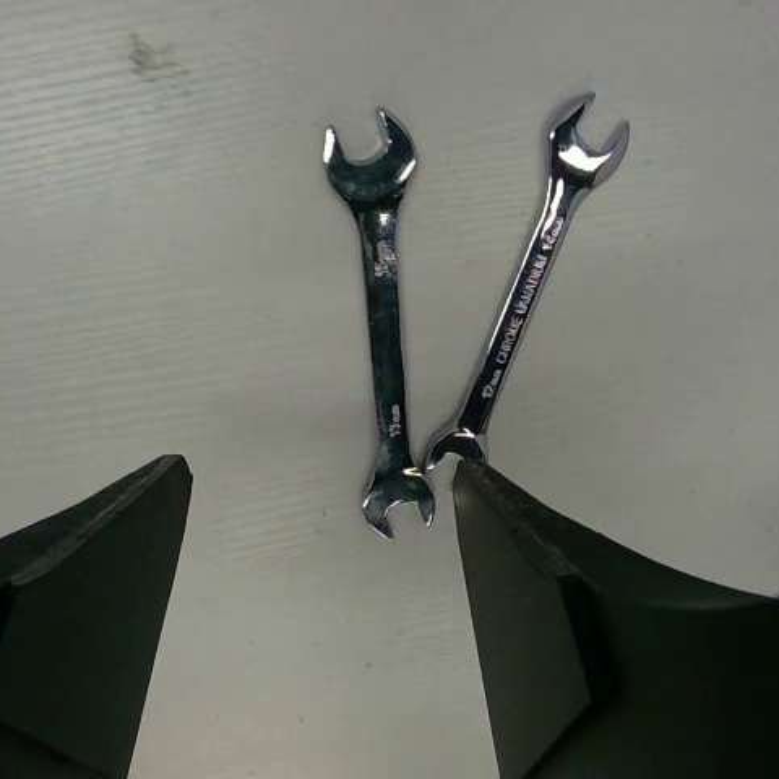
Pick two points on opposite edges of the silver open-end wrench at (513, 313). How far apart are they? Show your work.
True span ≈ 12.0 cm
Edges: (453, 453), (586, 144)
Span in pixels = √((586 - 453)² + (453 - 144)²) = 336 px
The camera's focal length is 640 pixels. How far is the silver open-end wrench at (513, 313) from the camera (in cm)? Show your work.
Depth = focal length · true span / span in pixels = 640 · 12.0 / 336 = 22.9 cm
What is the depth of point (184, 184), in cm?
21.2
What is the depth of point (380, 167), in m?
0.21
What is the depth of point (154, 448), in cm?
23.6
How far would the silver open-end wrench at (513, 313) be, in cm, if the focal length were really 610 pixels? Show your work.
Depth = focal length · true span / span in pixels = 610 · 12.0 / 336 = 21.8 cm
